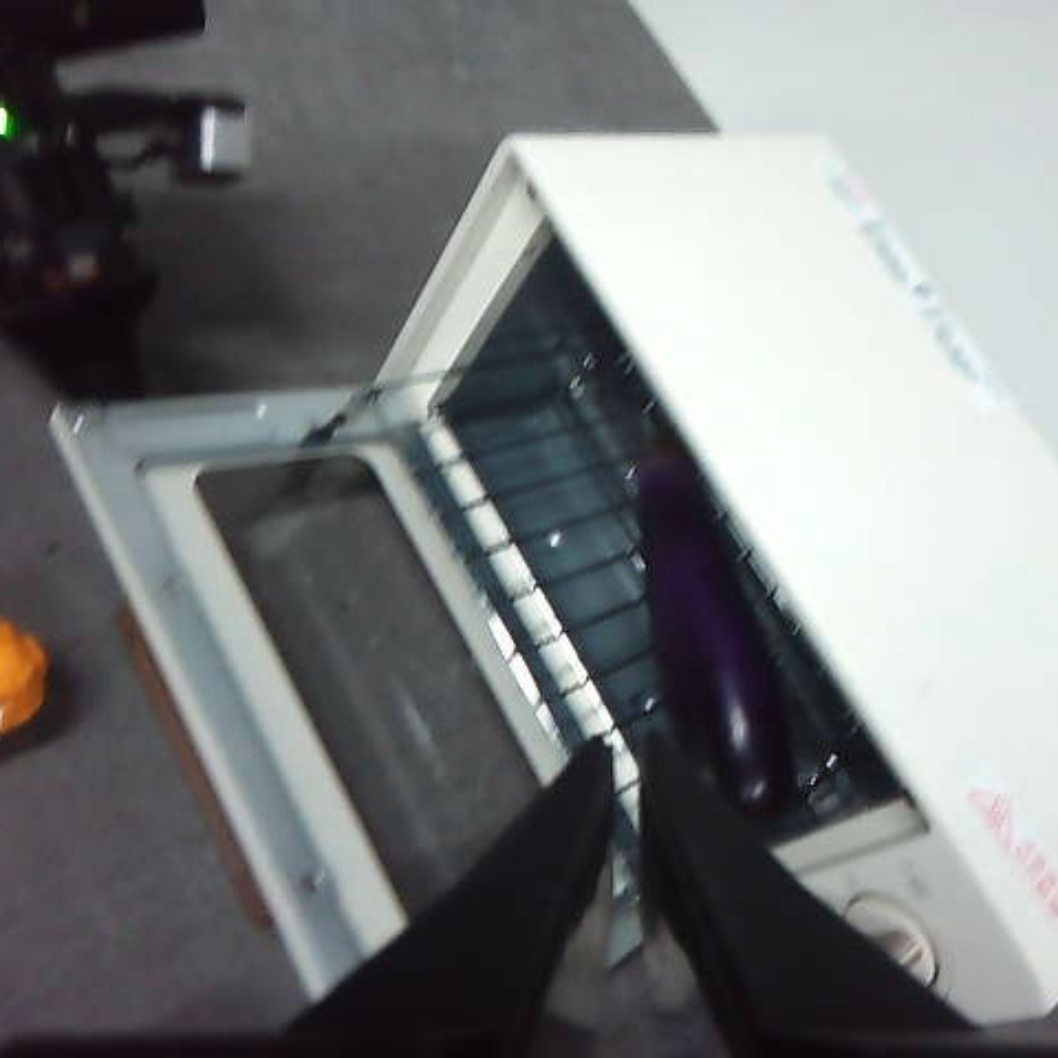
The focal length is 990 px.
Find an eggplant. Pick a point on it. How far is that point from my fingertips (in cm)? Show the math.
Where the fingertips would meet: at (629, 764), depth ≈ 12.3 cm
Eggplant: at (710, 631), depth ≈ 41.5 cm
Ahead = object depth − fingertip depth = 41.5 − 12.3 = 29.2 cm
Right of the fingertips ≈ 3.6 cm
Down from the fingertips ≈ 1.5 cm
Straight-line distance = √(ahead² + right² + down²) = √(29.2² + 3.6² + 1.5²) = 29.5 cm
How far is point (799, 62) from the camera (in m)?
0.811
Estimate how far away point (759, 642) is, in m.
0.414
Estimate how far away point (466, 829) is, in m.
0.453
